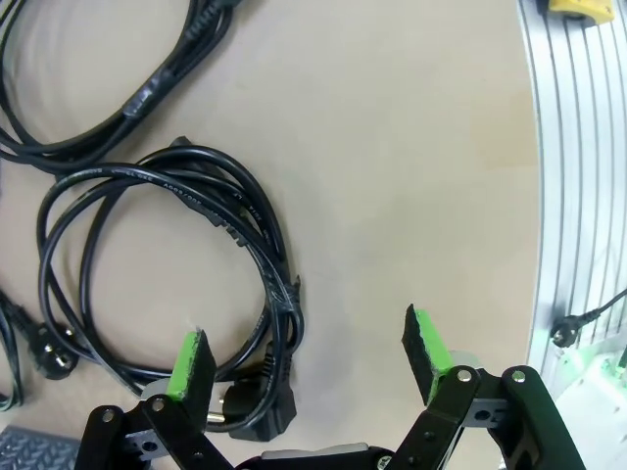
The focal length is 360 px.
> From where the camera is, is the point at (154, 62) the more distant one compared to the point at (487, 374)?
yep
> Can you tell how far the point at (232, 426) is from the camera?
172 mm
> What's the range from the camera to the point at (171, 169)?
150 mm
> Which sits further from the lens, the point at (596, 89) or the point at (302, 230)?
the point at (596, 89)
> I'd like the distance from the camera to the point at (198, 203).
154 mm
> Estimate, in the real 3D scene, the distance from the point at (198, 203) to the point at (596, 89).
426 mm
